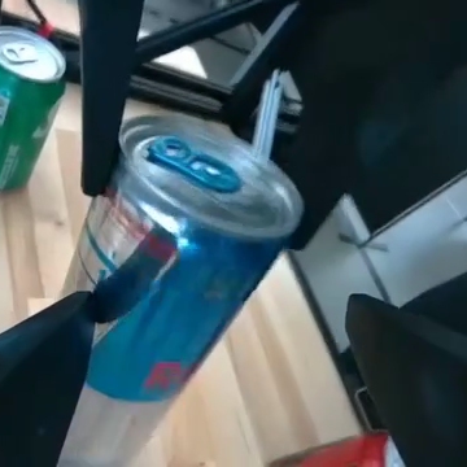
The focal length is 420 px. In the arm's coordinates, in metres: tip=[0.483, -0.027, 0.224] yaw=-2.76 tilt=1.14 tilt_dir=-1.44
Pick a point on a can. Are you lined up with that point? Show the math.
Can: at (14, 90)
Where the gripper would land if lowered vertically: (222, 310)
Offset right in the image ≈ -0.086 m
Offset up in the image ≈ 0.204 m
Image right, in the arm's axes = (cos(yaw), sin(yaw)) = (cos(-2.76), sin(-2.76)) = (-0.928, -0.372)
Image up, in the arm's axes = (-sin(yaw), cos(yaw)) = (0.372, -0.928)
Move = offset right × image right + offset up × image up = -0.086 × (-0.928, -0.372) + 0.204 × (0.372, -0.928) = (0.156, -0.157) m
Target = tip + move = (0.483, -0.027) + (0.156, -0.157) = (0.639, -0.184) m
Distance to move = √(0.156² + (-0.157)²) = 0.221 m
Lined up (within 0.02 m)? 0.221 ≥ 0.02, so no
